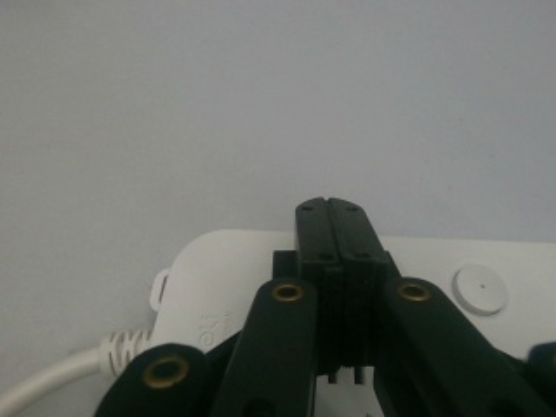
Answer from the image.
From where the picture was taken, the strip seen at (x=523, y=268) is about 0.114m away.
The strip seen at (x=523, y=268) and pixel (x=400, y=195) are 0.062m apart.
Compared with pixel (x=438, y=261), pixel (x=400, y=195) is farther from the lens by 0.052m.
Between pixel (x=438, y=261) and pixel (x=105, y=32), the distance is 0.235m.
